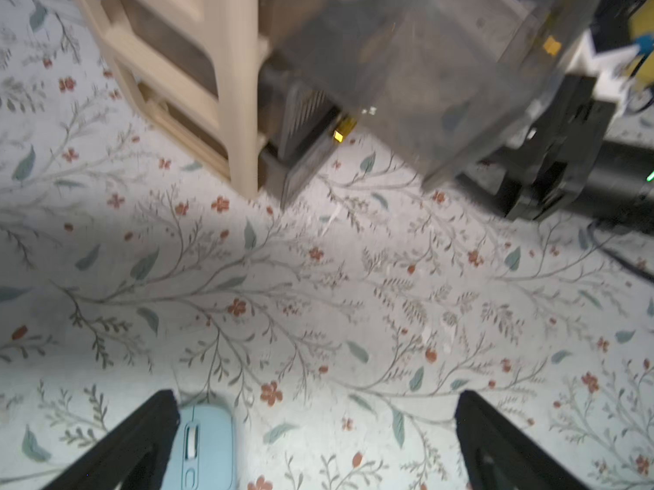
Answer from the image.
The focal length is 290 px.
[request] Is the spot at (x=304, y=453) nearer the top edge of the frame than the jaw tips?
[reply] No.
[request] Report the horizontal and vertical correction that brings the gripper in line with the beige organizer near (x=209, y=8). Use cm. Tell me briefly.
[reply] Roughly 4.7 cm to the left and 11.5 cm up.
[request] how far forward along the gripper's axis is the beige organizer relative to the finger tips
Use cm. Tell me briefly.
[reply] 9.8 cm along the approach axis.
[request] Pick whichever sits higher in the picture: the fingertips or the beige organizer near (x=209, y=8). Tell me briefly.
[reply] In the picture, the beige organizer near (x=209, y=8) appears higher than the fingertips.
